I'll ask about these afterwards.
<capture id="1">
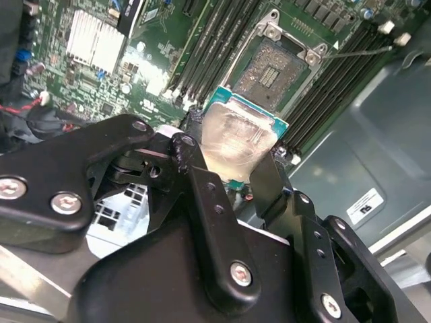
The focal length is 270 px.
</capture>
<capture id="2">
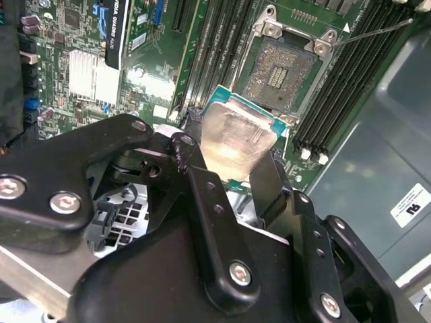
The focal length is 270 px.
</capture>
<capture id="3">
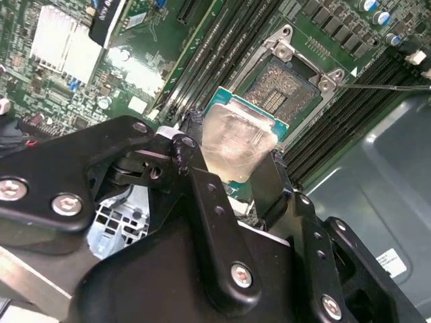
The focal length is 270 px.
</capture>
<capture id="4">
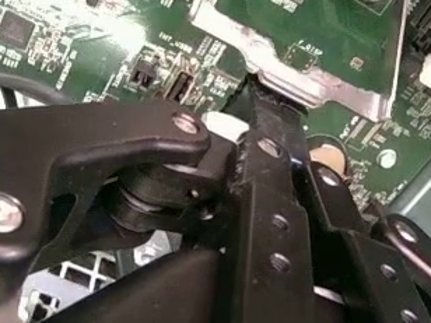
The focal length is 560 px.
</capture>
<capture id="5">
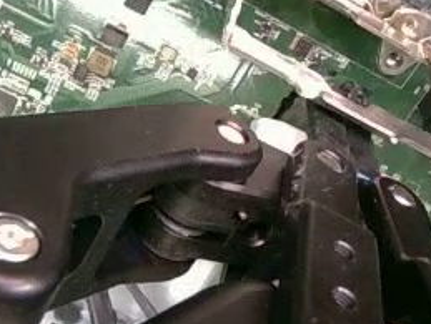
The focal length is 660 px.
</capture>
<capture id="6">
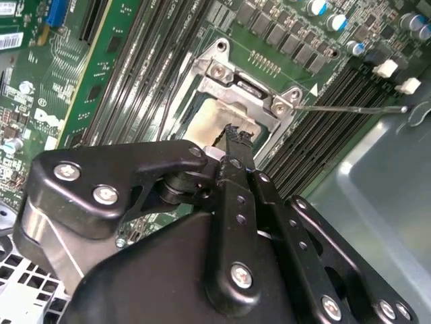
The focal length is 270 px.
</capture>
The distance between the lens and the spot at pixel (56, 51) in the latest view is 156 millimetres.
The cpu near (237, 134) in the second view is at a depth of 143 millimetres.
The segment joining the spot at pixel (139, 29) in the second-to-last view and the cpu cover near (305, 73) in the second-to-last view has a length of 57 millimetres.
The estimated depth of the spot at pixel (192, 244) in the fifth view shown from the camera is 110 millimetres.
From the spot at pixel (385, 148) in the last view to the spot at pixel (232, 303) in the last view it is 166 millimetres.
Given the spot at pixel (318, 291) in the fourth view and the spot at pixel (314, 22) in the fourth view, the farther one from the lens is the spot at pixel (314, 22) in the fourth view.
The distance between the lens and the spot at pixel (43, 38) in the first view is 247 millimetres.
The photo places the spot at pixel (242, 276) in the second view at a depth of 62 millimetres.
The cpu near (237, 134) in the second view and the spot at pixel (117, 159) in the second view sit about 67 millimetres from each other.
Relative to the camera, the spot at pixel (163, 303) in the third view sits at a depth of 54 millimetres.
